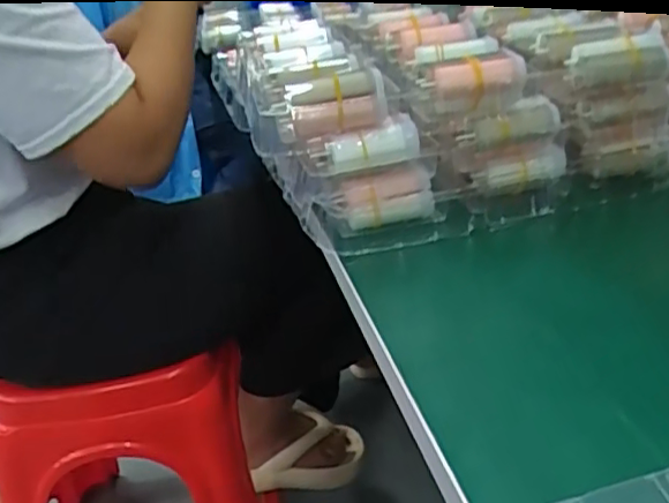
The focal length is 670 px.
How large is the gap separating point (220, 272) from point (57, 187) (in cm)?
18.3

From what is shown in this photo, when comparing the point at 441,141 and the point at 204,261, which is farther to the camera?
the point at 204,261

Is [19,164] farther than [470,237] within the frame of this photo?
Yes

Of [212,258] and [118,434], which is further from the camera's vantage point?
[118,434]

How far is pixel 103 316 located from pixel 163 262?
0.10 m

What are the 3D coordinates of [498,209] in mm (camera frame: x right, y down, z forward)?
(117, -30, 474)

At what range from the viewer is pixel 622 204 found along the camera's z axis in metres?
0.49

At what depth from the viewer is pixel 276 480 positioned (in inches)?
37.74

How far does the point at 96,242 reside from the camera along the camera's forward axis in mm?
616

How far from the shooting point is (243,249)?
0.67 metres

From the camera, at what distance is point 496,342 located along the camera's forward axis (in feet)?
1.78

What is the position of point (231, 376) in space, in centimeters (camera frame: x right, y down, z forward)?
(-12.0, 14.6, 77.4)

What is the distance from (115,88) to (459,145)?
276 millimetres

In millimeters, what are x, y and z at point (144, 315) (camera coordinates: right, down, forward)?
(-208, 70, 731)

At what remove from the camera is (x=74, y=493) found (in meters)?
1.09

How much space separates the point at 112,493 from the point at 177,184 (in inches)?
21.92

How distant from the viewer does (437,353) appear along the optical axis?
0.54m

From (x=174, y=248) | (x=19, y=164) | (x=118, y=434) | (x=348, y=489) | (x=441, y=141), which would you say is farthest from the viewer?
(x=348, y=489)

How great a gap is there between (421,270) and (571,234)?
116 mm

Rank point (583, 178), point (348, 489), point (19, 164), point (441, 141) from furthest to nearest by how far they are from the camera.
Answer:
point (348, 489), point (19, 164), point (583, 178), point (441, 141)

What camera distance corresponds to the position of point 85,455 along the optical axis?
75.3 centimetres

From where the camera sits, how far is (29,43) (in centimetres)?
45.6

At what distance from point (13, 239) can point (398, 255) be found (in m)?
0.37
